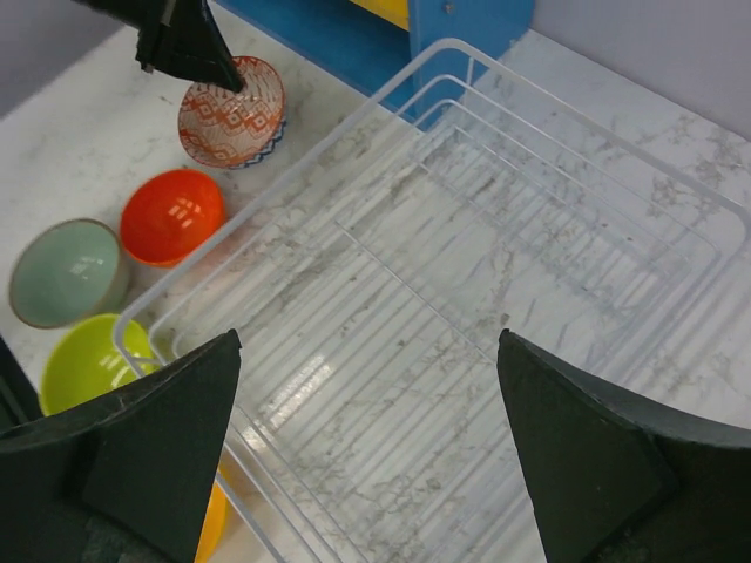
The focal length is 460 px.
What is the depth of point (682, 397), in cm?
39.3
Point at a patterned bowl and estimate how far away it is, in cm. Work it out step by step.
Pixel: (228, 128)
Endpoints: (180, 112), (283, 112)
Apparent size = 283 - 180 = 103 px
True size: about 10.7 cm
Depth = focal length * true size / apparent size = 460 * 10.7 / 103 = 47.8 cm
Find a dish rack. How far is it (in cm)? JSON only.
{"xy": [369, 282], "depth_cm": 47.3}
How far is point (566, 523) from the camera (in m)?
0.099
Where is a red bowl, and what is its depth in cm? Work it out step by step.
Pixel: (176, 210)
Endpoints: (128, 252), (212, 179)
Apparent size = sqrt((212 - 128)^2 + (252 - 179)^2) = 111 px
True size: about 11.3 cm
Depth = focal length * true size / apparent size = 460 * 11.3 / 111 = 46.8 cm
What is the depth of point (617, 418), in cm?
8.1
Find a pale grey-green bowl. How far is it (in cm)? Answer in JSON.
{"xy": [72, 276], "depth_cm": 49.5}
